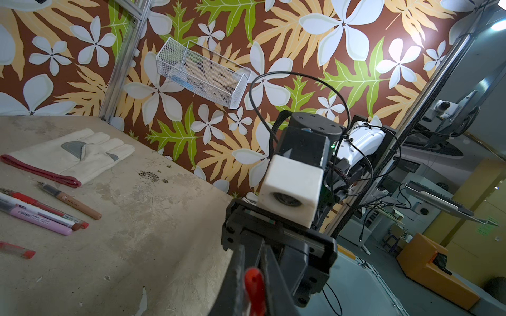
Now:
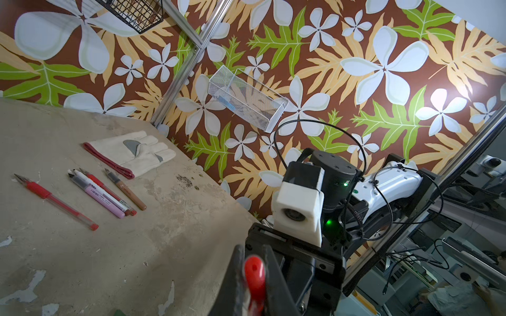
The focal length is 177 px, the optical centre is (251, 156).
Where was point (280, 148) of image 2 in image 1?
[249, 123]
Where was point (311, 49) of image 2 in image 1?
[267, 8]
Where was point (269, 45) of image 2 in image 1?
[221, 9]
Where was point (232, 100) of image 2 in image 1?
[189, 79]
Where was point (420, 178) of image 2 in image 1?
[383, 134]
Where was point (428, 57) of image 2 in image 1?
[384, 5]
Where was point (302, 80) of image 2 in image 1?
[262, 45]
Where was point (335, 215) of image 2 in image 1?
hidden
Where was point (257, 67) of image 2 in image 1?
[211, 36]
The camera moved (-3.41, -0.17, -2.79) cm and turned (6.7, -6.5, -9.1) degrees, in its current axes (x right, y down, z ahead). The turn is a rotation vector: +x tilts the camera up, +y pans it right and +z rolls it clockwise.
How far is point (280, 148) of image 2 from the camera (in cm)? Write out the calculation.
Match in image 1: (249, 123)
Lens distortion: small
With the camera's turn undone = (249, 123) rotated by (-6.7, 6.5, 9.1) degrees = (273, 146)
Parallax in x = 273 - 280 = -7 px, too small to triangulate
Estimated depth ≈ 72.6 cm
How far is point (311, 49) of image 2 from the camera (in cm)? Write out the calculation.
Match in image 1: (267, 8)
Lens distortion: small, but non-square pixels can throw off triangulation
Estimated depth ≈ 67.9 cm
